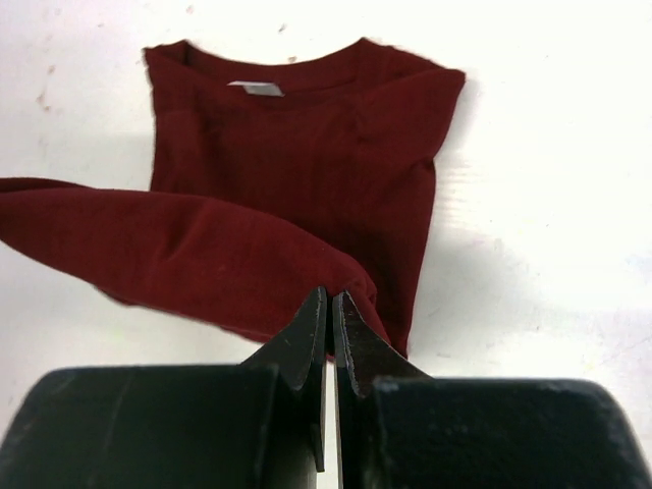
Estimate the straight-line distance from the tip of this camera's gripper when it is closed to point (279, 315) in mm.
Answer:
50

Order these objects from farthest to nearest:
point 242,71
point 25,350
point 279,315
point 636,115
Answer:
point 25,350 → point 242,71 → point 636,115 → point 279,315

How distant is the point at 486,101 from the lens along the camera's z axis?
0.900ft

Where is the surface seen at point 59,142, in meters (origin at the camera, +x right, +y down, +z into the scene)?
(-0.265, -0.105, 0.382)

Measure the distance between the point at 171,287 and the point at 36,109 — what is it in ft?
1.05

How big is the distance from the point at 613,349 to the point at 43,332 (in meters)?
0.50

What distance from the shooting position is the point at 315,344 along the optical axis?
9.3cm

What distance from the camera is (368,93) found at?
11.43 inches

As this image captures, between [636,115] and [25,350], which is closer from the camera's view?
[636,115]

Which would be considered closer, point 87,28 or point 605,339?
point 605,339

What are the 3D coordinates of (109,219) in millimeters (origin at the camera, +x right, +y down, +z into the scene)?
(-118, -17, 210)

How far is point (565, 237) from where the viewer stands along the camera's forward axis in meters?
0.27

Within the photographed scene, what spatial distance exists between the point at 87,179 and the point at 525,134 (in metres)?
0.38

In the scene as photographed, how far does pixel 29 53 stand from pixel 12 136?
0.270 ft

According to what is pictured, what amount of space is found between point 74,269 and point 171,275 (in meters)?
0.06

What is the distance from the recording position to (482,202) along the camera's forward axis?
278mm

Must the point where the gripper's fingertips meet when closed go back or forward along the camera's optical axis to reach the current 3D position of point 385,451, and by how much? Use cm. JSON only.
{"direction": "back", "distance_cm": 11.7}

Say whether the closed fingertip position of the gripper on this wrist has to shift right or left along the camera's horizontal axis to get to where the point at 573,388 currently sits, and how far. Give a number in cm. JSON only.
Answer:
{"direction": "right", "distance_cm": 2.1}

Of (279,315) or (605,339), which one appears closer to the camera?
(279,315)

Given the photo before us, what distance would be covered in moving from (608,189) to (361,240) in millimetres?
166

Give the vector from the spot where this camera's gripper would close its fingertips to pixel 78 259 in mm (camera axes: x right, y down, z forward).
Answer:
(-135, -13, 62)

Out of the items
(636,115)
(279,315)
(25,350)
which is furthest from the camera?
(25,350)

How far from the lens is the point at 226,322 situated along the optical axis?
20.0cm

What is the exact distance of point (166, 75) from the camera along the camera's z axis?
0.34 meters

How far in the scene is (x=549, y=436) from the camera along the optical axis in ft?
0.10

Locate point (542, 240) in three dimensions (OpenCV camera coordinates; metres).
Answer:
(0.141, -0.007, 0.269)

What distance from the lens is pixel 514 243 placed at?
27.4cm
